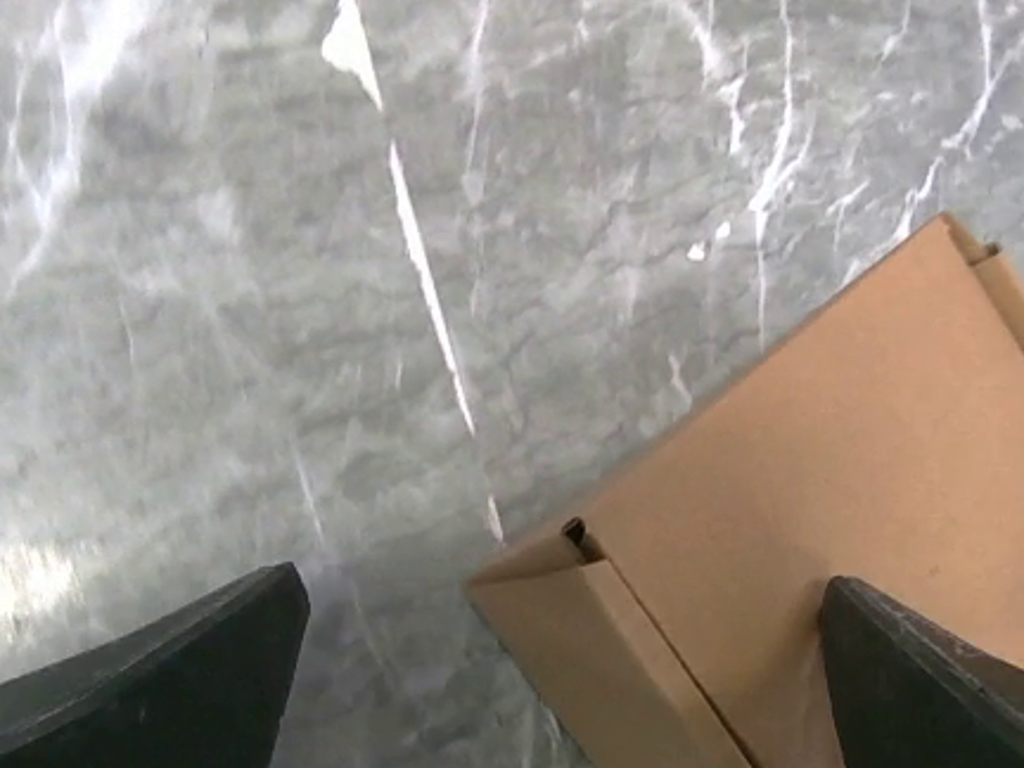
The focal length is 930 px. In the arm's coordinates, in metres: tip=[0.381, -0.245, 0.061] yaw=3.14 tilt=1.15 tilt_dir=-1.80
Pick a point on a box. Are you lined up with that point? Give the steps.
Box: pixel (916, 449)
Going straight down, the gripper lands at: (557, 595)
Error right in the image ~ 0.061 m
Error up in the image ~ 0.028 m
Image right, in the arm's axes = (cos(yaw), sin(yaw)) = (cos(3.14), sin(3.14)) = (-1.000, 0.002)
Image up, in the arm's axes = (-sin(yaw), cos(yaw)) = (-0.002, -1.000)
Move = error right * image right + error up * image up = 0.061 * (-1.000, 0.002) + 0.028 * (-0.002, -1.000) = (-0.061, -0.028) m
Target = tip + move = (0.381, -0.245) + (-0.061, -0.028) = (0.320, -0.273) m
Distance to move = sqrt((-0.061)**2 + (-0.028)**2) = 0.067 m
Lined up (within 0.02 m)? 0.067 >= 0.02, so no
